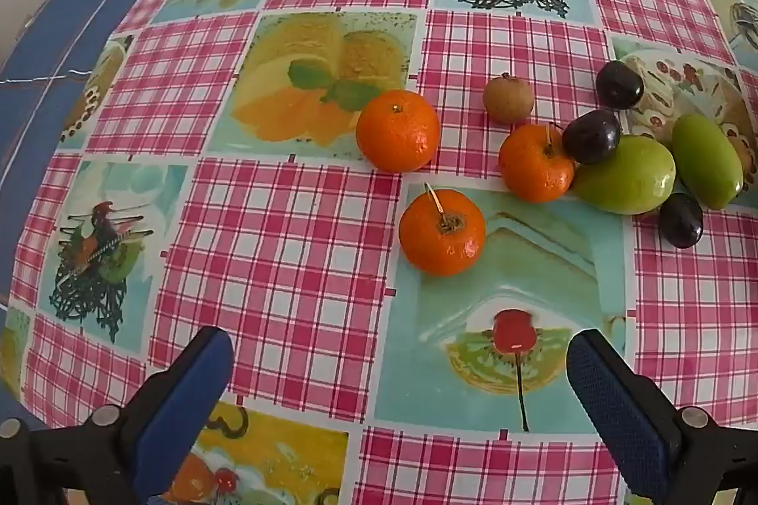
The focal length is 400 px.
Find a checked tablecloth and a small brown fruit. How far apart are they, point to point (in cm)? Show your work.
Checked tablecloth: at (285, 248), depth ~ 19.6 cm
Small brown fruit: at (508, 99), depth ~ 19.4 cm
Offset across the image ~ 13.5 cm
Depth offset = 19.6 - 19.4 = 0.2 cm
Total distance = sqrt(offset across the image**2 + depth offset**2) = sqrt(13.5**2 + 0.2**2) = 13.5 cm
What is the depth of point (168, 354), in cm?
18.0
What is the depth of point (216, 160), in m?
0.220
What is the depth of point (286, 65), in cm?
24.2
